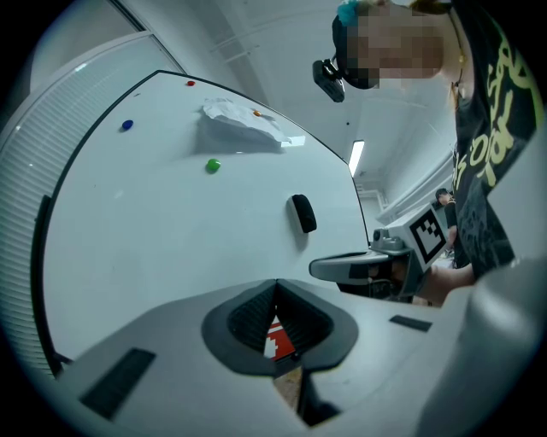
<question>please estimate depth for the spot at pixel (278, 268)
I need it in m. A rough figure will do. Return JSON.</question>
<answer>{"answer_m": 0.26}</answer>
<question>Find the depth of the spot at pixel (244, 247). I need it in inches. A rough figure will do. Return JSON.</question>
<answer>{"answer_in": 9}</answer>
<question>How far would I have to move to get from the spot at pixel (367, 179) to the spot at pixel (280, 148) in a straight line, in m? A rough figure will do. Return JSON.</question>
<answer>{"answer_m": 3.67}</answer>
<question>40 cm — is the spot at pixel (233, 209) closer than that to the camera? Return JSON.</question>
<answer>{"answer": true}</answer>
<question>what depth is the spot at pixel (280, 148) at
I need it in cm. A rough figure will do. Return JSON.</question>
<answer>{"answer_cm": 38}</answer>
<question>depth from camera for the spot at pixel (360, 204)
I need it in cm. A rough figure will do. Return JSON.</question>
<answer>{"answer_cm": 65}</answer>
